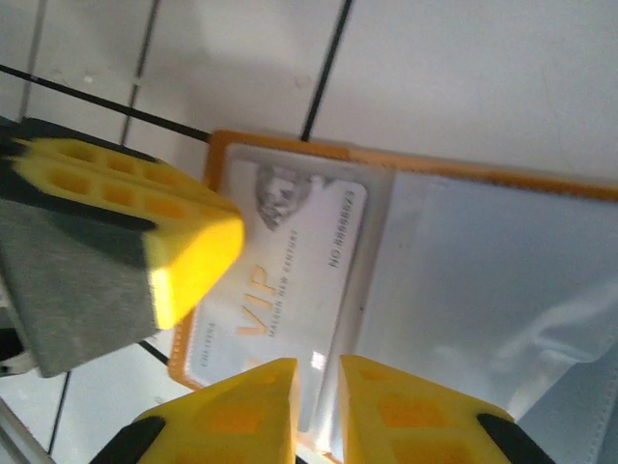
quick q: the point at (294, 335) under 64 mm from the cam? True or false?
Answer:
false
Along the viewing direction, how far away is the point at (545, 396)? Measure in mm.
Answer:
97 mm
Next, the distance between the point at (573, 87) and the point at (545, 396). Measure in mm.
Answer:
81 mm
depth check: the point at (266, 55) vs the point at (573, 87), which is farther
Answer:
the point at (266, 55)
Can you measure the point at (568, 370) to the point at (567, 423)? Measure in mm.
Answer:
13 mm
